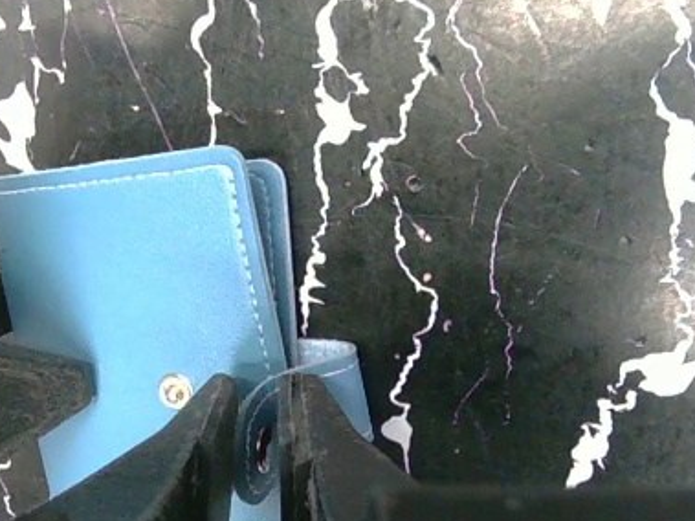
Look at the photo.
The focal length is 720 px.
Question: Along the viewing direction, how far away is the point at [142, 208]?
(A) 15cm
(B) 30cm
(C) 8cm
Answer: A

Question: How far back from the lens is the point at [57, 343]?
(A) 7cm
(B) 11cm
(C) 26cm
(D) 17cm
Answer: D

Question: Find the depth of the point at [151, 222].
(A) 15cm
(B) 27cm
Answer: A

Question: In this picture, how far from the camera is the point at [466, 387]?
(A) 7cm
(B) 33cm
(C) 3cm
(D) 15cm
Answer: D

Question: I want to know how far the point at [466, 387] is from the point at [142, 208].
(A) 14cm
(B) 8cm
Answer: B

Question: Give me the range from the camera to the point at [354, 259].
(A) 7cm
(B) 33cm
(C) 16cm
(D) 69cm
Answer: C

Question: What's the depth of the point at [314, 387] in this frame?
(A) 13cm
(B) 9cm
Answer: A

